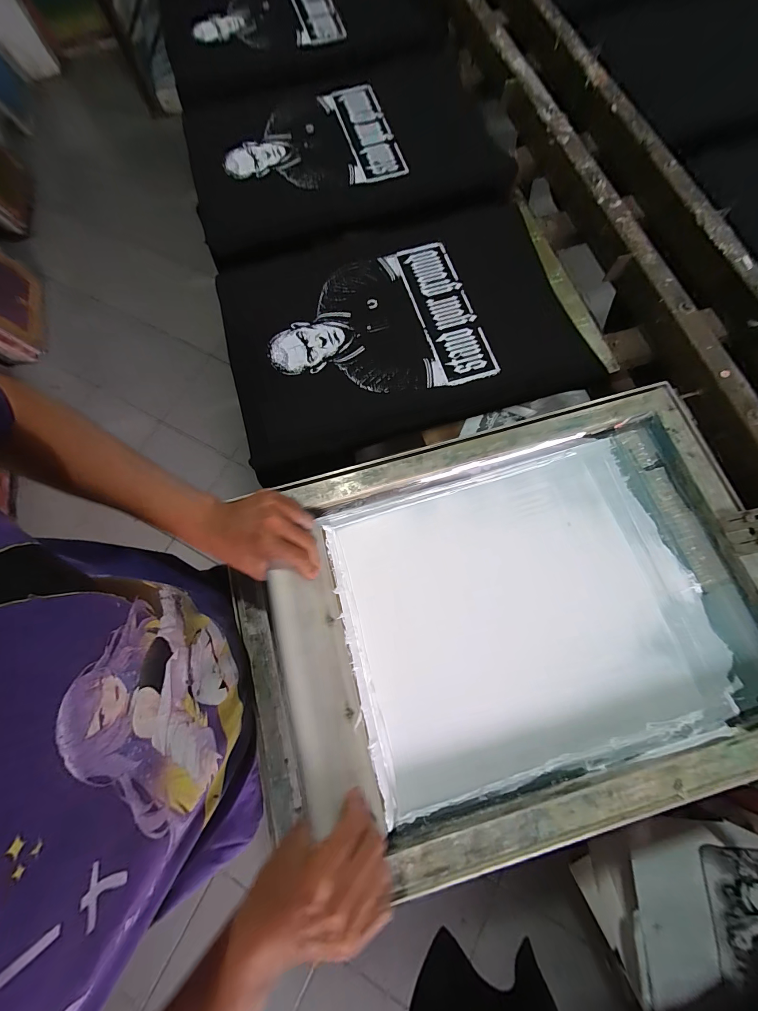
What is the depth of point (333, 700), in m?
0.366
